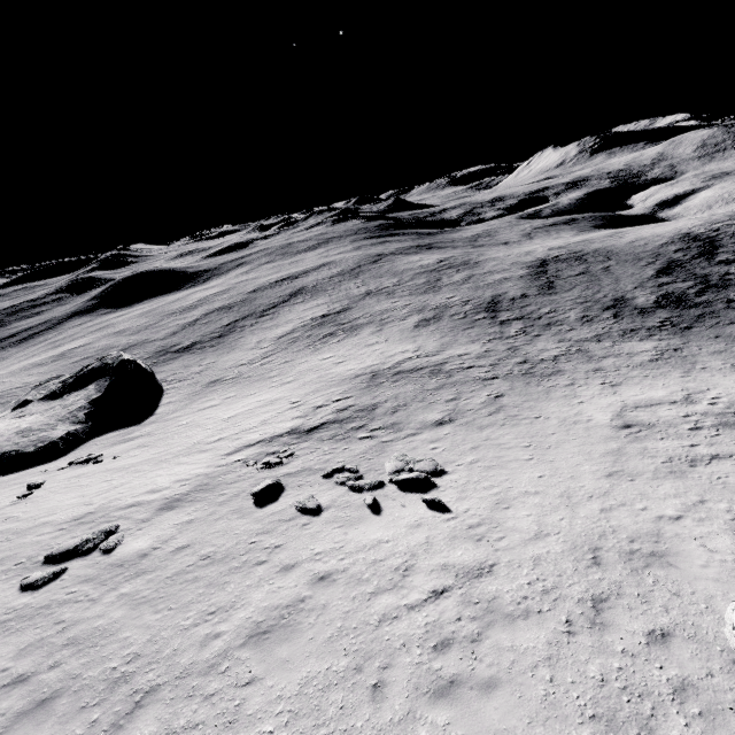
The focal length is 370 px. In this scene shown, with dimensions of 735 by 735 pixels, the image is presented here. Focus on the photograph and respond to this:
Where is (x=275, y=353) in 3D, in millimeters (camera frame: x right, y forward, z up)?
(-11257, 44750, 1748)

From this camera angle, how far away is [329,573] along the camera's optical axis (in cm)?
962

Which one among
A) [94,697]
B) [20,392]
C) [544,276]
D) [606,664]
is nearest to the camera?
[606,664]

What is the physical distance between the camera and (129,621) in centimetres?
905

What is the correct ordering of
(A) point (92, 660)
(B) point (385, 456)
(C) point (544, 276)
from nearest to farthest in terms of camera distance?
(A) point (92, 660) < (B) point (385, 456) < (C) point (544, 276)

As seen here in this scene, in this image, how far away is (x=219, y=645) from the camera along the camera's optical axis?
8.01 metres

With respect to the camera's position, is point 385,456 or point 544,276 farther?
point 544,276

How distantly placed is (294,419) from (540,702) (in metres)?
18.4

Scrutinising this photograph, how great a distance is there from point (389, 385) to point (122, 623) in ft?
60.7

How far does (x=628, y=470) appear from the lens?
41.6 feet

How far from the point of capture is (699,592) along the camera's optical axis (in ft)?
25.1

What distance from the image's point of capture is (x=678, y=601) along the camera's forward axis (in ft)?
24.6

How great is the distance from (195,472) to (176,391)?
2764 centimetres

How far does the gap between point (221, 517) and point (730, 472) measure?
17.3 m

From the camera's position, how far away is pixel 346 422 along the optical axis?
21.1 metres

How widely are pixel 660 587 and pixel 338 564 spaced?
7387 mm

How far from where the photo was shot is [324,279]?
75.9 meters

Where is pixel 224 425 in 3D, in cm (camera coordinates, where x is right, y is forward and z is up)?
(-955, 2455, -387)

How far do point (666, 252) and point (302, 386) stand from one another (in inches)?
1904

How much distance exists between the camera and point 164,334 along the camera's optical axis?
68.4 m

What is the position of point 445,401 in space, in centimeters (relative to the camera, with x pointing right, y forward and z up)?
(455, 2158, -199)

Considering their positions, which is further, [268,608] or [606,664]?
[268,608]

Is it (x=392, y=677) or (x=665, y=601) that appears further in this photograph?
(x=665, y=601)
